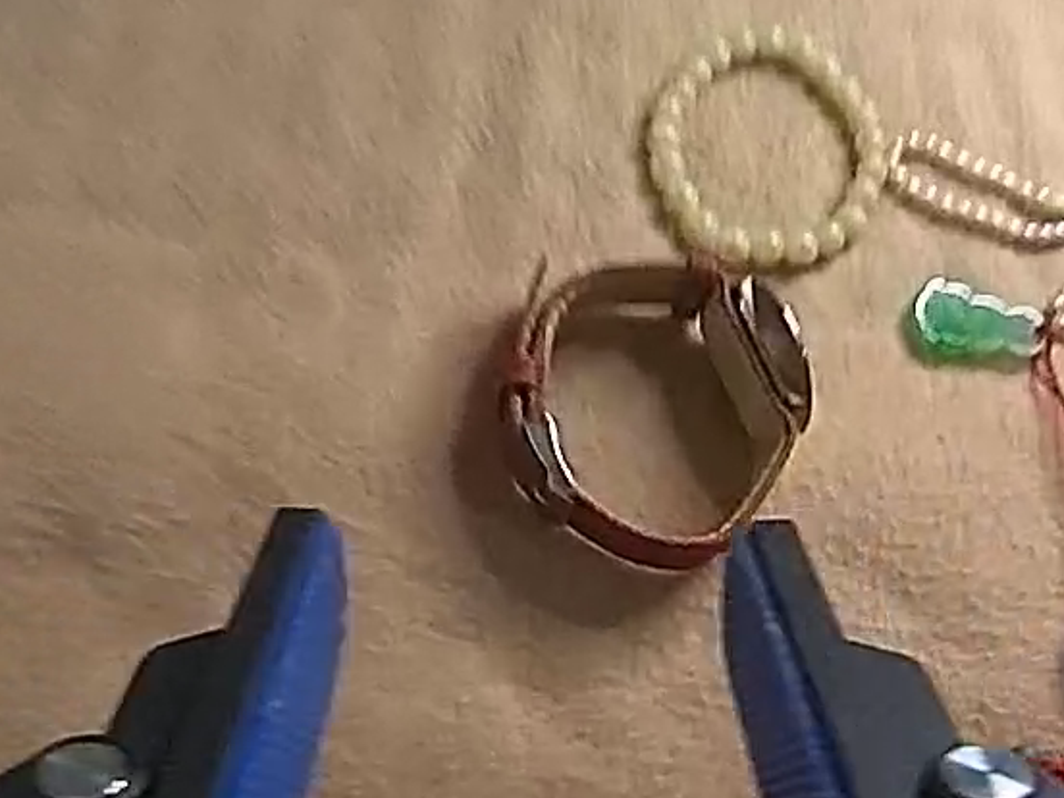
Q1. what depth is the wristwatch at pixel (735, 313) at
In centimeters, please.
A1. It's about 23 cm away.

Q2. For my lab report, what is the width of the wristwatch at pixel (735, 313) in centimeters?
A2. Just about 6 cm.

